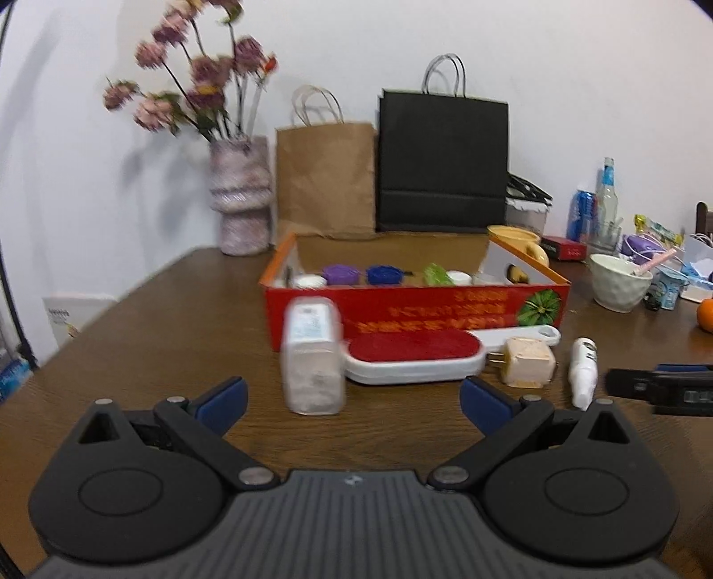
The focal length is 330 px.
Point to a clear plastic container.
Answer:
(312, 361)

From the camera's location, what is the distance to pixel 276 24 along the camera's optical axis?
0.551m

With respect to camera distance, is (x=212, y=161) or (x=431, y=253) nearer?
(x=431, y=253)

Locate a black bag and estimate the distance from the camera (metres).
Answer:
(441, 165), 0.579 metres

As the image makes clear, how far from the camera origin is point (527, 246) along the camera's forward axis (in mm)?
493

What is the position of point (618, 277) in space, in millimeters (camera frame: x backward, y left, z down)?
(-380, -392, -29)

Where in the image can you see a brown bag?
(325, 178)

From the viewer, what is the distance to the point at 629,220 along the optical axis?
69.8cm

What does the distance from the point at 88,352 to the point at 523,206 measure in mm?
770

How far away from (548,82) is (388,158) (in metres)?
0.484

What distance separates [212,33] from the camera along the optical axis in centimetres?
54.9

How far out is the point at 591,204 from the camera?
640 millimetres

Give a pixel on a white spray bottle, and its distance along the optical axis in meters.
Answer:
(584, 370), 0.247 meters

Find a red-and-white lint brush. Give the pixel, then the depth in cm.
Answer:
(412,359), 27.6 cm

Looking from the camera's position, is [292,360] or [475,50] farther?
[475,50]

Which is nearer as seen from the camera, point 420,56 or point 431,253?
point 431,253

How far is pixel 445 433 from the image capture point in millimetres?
228

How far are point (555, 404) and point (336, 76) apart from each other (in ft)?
2.335

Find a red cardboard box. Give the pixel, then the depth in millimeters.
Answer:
[415,307], 314 millimeters

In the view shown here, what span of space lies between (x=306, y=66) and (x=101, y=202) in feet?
2.195

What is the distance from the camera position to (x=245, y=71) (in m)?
0.454

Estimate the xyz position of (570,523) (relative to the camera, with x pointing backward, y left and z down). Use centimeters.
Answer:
(-3.9, -3.8, 4.0)

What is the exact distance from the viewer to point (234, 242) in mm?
648
